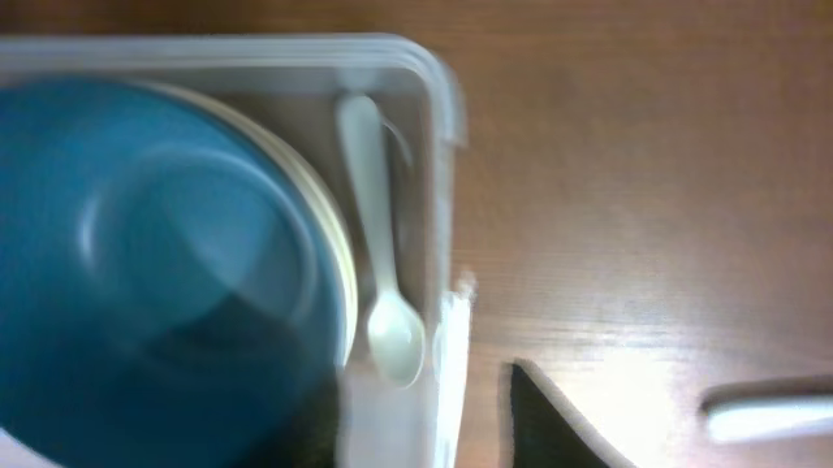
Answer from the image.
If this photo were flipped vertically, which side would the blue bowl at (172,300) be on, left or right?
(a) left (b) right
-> a
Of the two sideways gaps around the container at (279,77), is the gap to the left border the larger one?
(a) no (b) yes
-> a
